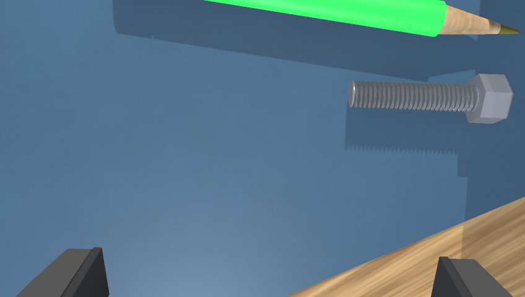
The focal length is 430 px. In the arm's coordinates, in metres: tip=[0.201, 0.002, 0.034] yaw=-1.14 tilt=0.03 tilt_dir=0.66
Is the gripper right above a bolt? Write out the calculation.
Bolt: pixel (470, 99)
Where the gripper would land: (272, 152)
Offset right in the picture ≈ 0.068 m
Offset up in the picture ≈ 0.026 m
Picture right, in the arm's axes = (cos(yaw), sin(yaw)) = (cos(-1.14), sin(-1.14)) = (0.418, -0.909)
Picture up, in the arm's axes = (-sin(yaw), cos(yaw)) = (0.909, 0.418)
Move = offset right × picture right + offset up × picture up = 0.068 × (0.418, -0.909) + 0.026 × (0.909, 0.418) = (0.052, -0.051) m
New position = tip + move = (0.201, 0.002) + (0.052, -0.051) = (0.253, -0.049) m
Length of the move = √(0.052² + (-0.051)²) = 0.073 m
Lined up (within 0.02 m)? 0.073 ≥ 0.02, so no
